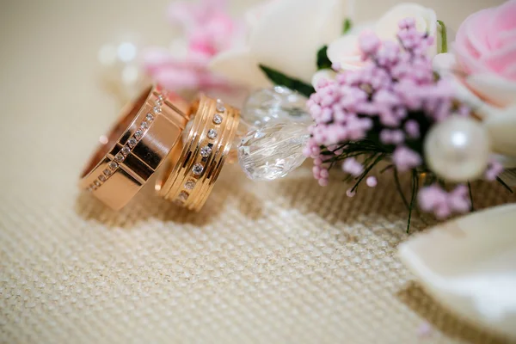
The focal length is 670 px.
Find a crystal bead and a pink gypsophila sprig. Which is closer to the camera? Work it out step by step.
Crystal bead: pixel (273, 150), depth: about 13.2 cm
Pink gypsophila sprig: pixel (382, 111), depth: about 10.8 cm
Compare the depths: 10.8 < 13.2
Closer: pink gypsophila sprig
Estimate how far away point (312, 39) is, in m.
0.134
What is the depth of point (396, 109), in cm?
10.9
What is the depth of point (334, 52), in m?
0.125
